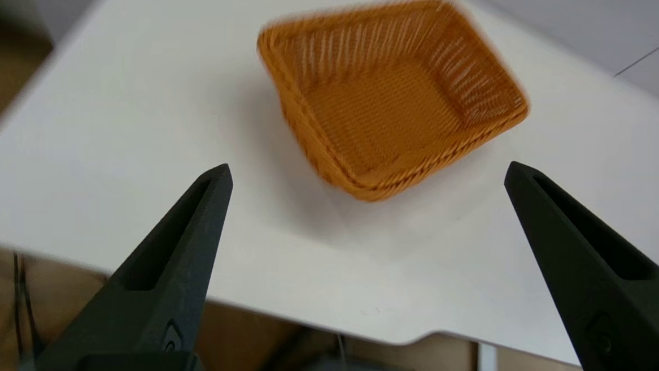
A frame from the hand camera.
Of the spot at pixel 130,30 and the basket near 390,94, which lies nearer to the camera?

The spot at pixel 130,30.

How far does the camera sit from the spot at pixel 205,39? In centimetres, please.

Approximately 40.0 centimetres.

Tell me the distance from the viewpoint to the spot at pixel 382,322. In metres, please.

0.361 metres.

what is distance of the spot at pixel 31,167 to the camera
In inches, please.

It's 11.9 inches away.

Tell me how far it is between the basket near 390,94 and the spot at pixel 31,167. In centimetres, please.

I'd say 37.4 centimetres.

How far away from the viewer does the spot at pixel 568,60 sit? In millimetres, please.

I'd say 668 millimetres.

